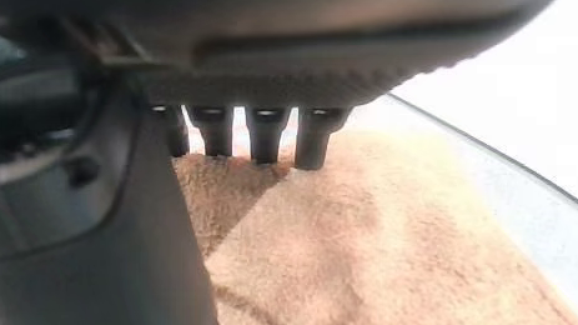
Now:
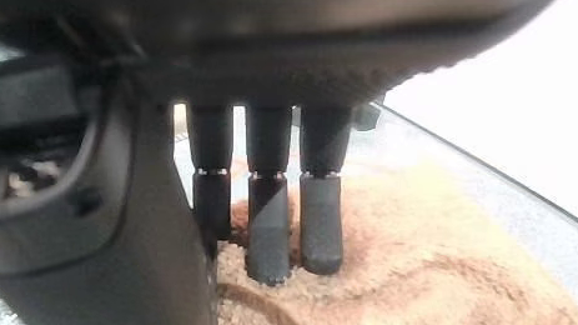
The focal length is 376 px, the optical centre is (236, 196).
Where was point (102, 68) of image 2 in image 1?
on the gripper
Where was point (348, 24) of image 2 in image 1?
on the gripper
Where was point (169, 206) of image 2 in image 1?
on the gripper
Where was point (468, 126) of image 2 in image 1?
[426, 89]
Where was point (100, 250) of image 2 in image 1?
on the gripper
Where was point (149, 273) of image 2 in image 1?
on the gripper
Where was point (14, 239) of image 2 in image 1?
on the gripper
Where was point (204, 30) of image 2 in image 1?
on the gripper
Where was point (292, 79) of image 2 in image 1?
on the gripper
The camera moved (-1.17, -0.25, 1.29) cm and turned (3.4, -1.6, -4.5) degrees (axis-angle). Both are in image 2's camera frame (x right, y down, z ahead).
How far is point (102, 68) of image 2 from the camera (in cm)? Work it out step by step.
Same point in image 1: it moves with the camera, so can't triangulate
Depth ≈ 5.3 cm
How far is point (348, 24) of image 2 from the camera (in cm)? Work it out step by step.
Same point in image 1: it moves with the camera, so can't triangulate
Depth ≈ 5.1 cm
